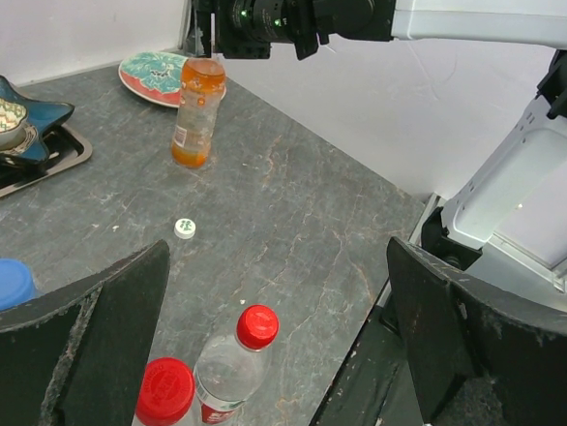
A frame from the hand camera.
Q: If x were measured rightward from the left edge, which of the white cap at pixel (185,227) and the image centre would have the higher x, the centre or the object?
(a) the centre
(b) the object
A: (a)
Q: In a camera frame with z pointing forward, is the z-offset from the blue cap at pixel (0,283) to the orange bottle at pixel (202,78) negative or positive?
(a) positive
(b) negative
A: (a)
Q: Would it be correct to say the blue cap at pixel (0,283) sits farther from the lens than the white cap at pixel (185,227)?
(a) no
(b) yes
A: (a)
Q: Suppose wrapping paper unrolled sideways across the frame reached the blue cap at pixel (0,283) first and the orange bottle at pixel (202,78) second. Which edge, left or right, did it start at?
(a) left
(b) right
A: (a)
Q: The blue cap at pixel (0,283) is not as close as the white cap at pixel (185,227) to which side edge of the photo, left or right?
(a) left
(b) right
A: (b)
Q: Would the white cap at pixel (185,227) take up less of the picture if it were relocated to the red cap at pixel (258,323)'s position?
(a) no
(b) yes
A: (a)
